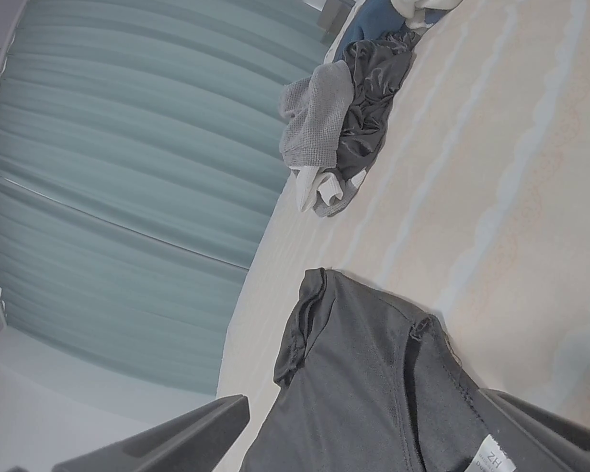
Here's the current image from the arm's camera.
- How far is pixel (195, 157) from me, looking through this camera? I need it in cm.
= 154.3
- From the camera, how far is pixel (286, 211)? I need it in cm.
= 82.4
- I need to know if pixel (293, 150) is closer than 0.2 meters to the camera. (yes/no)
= no
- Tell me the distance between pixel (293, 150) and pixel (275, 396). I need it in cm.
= 34.9
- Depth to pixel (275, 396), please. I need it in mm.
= 329
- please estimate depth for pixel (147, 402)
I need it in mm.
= 2000
